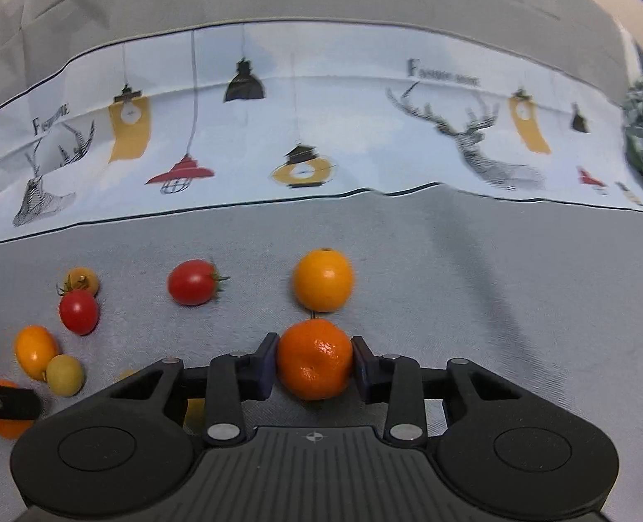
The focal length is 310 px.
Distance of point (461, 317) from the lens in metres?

0.179

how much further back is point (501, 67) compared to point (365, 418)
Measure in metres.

0.235

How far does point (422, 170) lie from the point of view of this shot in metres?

0.308

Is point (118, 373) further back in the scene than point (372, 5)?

no

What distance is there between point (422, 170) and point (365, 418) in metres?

0.257

